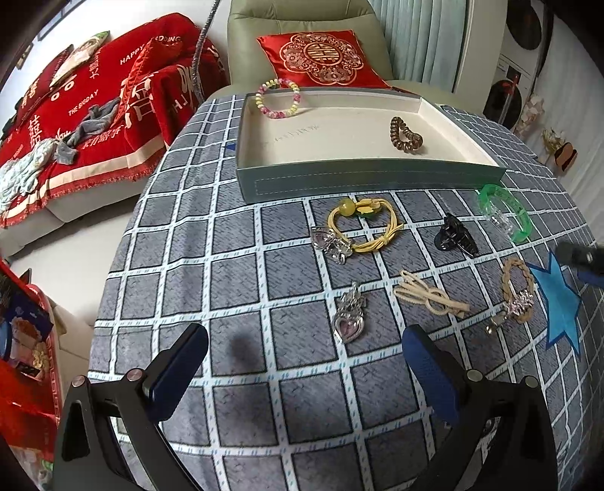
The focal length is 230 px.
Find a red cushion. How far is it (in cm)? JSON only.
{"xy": [309, 58], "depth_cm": 60.4}
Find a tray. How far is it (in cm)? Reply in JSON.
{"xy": [336, 145], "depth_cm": 22.9}
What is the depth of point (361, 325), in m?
0.12
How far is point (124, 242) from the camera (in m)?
0.16
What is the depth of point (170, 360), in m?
0.07
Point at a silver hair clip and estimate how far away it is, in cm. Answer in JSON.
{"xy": [349, 323], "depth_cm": 12.6}
